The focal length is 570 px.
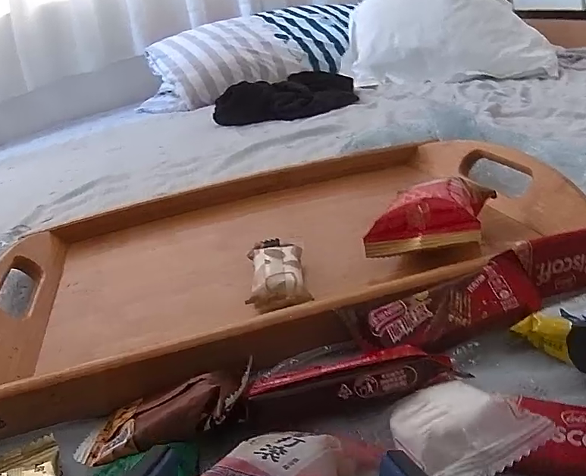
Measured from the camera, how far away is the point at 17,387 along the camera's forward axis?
0.213m

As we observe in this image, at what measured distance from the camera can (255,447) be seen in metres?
0.146

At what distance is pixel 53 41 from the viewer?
1.557 meters

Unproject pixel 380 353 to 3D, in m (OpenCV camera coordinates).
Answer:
(0.033, 0.043, 0.207)

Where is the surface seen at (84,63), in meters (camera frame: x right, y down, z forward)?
(-0.629, -0.554, 1.604)

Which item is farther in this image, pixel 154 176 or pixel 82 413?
pixel 154 176

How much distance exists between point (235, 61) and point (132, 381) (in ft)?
3.749

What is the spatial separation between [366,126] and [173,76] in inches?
27.10

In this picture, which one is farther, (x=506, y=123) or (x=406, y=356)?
(x=506, y=123)

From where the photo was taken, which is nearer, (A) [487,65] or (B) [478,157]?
(B) [478,157]

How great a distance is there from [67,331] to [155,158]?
0.521 meters

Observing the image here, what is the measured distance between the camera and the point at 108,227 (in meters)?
0.442

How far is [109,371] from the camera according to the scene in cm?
21.8

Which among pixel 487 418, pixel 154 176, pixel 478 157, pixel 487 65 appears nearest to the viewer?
pixel 487 418

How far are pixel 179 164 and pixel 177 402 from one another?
0.521 metres

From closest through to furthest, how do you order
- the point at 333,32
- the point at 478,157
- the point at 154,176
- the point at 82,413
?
the point at 82,413 < the point at 478,157 < the point at 154,176 < the point at 333,32

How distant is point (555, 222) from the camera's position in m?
0.310

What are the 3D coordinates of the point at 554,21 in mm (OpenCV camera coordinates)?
(785, -685, 1510)

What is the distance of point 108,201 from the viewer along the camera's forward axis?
577 millimetres

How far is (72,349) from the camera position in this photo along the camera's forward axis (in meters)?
0.276

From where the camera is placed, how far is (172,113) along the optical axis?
126.5 centimetres

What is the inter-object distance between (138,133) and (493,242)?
89.5cm

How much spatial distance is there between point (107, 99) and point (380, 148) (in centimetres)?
138.8
